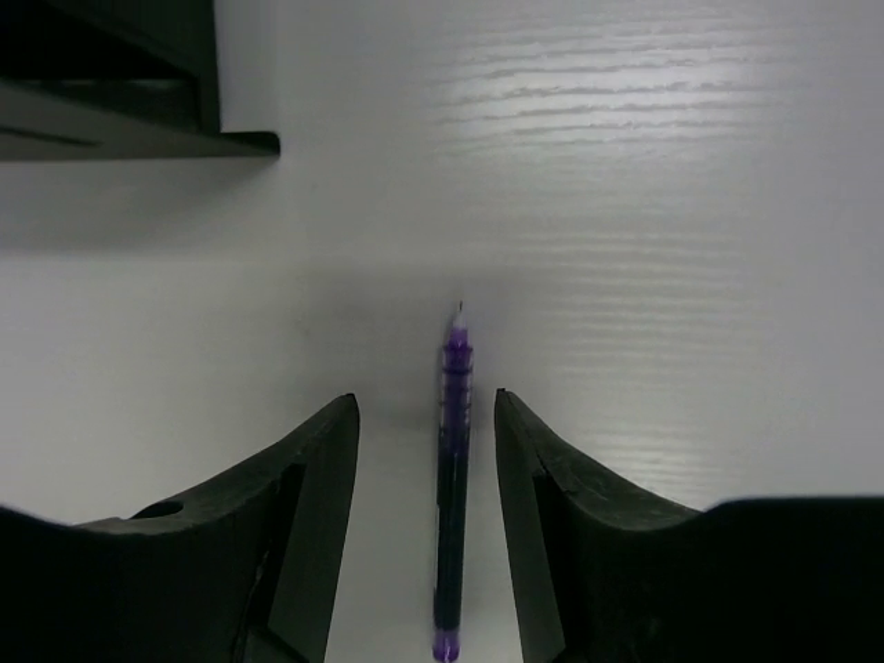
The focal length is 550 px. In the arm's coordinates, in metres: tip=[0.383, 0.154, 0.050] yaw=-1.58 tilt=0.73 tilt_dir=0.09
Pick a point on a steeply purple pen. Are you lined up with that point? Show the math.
Steeply purple pen: at (456, 352)
Spot straight below the gripper: (435, 384)
Offset right in the picture ≈ 0.007 m
Offset up in the picture ≈ 0.011 m
Picture right, in the arm's axes = (cos(yaw), sin(yaw)) = (cos(-1.58), sin(-1.58)) = (-0.009, -1.000)
Picture up, in the arm's axes = (-sin(yaw), cos(yaw)) = (1.000, -0.009)
Move = offset right × picture right + offset up × picture up = 0.007 × (-0.009, -1.000) + 0.011 × (1.000, -0.009) = (0.011, -0.007) m
New position = tip + move = (0.383, 0.154) + (0.011, -0.007) = (0.394, 0.147) m
Length of the move = √(0.011² + (-0.007)²) = 0.013 m
Lined up (within 0.02 m)? 0.013 < 0.02, so yes
